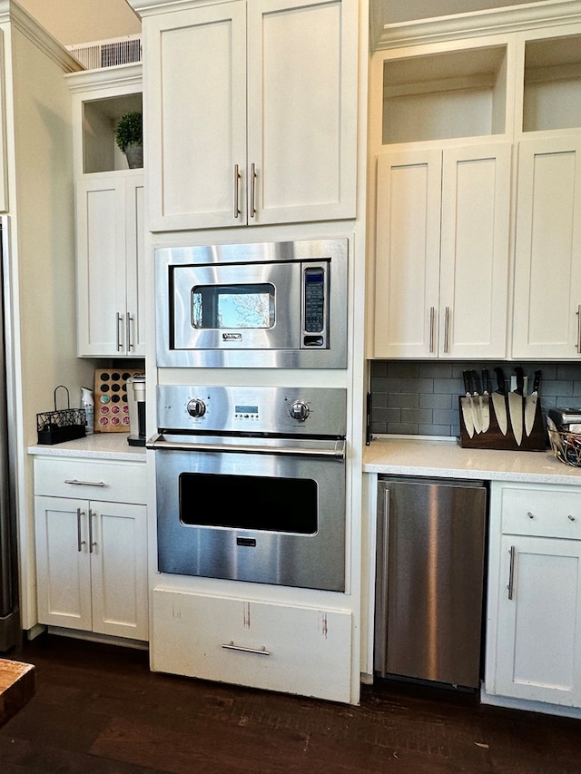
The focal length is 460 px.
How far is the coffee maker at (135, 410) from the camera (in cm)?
220.3
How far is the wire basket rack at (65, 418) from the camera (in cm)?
224.6
